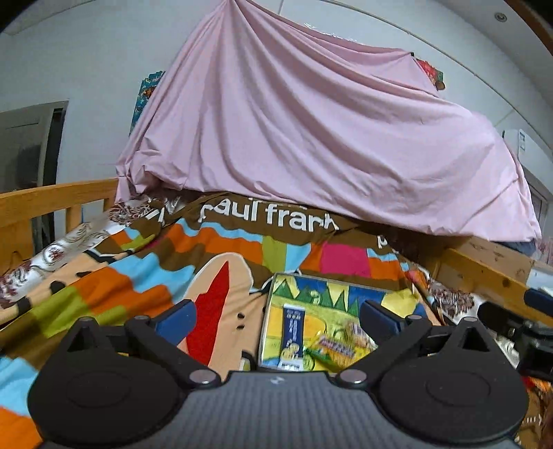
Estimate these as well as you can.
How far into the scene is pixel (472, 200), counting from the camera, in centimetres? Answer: 66 cm.
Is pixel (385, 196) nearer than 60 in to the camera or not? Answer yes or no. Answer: Yes.
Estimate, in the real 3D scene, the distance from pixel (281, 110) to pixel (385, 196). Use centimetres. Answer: 45 cm.
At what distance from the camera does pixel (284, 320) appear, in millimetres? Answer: 471 mm.
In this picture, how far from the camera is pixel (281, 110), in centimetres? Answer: 80 cm.
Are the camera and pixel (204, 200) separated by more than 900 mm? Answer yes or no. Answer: No.
